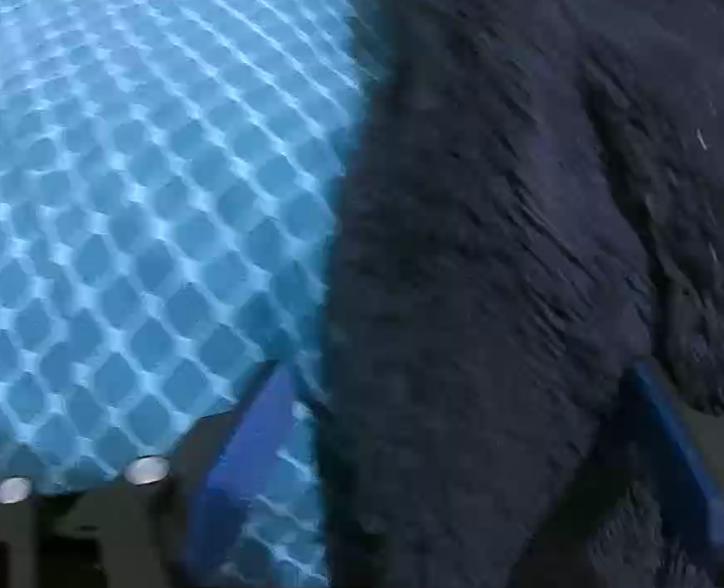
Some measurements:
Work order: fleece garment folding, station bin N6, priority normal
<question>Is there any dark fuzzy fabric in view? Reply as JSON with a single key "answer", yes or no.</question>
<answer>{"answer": "yes"}</answer>
<question>Which one is closer up, pixel (442, 256) or the large dark navy fleece garment seen at (577, 104)? Tell me briefly.</question>
<answer>Should be pixel (442, 256).</answer>
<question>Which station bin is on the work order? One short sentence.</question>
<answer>The work order lists station bin N6.</answer>
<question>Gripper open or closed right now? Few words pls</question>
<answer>Open, jaws apart</answer>
<question>distance from camera to pixel (313, 561)? (in cm) Tell me briefly.</question>
<answer>Looks like 10.1 centimetres.</answer>
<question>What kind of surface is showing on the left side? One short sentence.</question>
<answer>It's a light blue surface with a pale lattice pattern.</answer>
